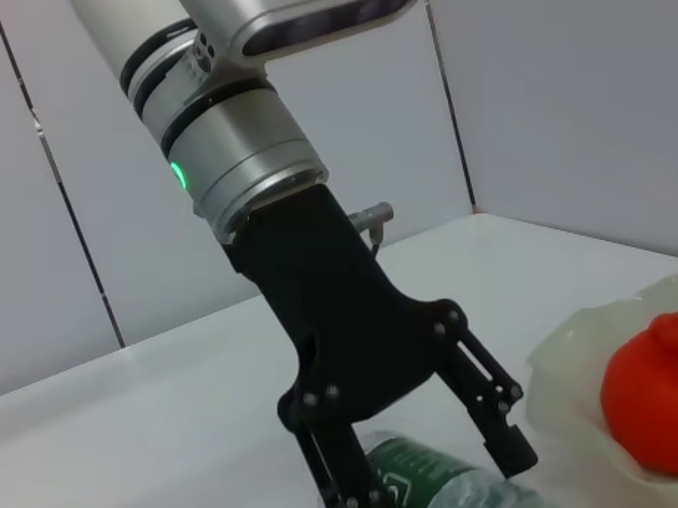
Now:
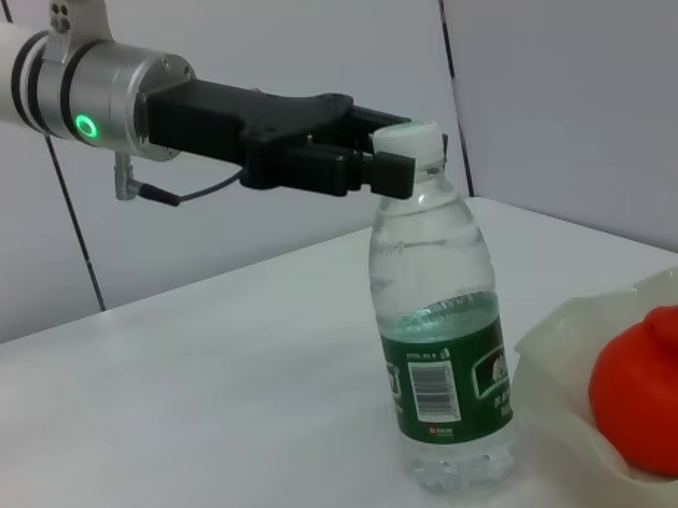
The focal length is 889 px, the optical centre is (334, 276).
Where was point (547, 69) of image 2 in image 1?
[540, 86]
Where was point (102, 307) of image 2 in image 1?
[121, 342]
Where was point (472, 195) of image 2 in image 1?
[475, 209]
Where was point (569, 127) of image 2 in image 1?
[565, 141]
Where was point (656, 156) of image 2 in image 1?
[652, 165]
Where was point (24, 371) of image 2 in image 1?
[49, 410]
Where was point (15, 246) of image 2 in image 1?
[33, 288]
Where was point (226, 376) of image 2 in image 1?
[247, 403]
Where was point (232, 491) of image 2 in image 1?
out of view
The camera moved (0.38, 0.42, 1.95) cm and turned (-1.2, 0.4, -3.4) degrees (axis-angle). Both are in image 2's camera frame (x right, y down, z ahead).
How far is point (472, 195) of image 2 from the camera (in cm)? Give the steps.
In image 1: (475, 209)
Lens distortion: small
Without the rotation = (475, 209) rotated by (1.2, -0.4, 3.4) degrees = (473, 199)
Shift in y = 199 - 195 = 4 px, too small to triangulate
Estimated depth: about 97.1 cm
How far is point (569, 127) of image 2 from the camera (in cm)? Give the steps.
In image 1: (565, 141)
Lens distortion: small
Without the rotation = (565, 141) rotated by (1.2, -0.4, 3.4) degrees = (567, 136)
Shift in y = 136 - 127 = 9 px, too small to triangulate
Estimated depth: about 77.9 cm
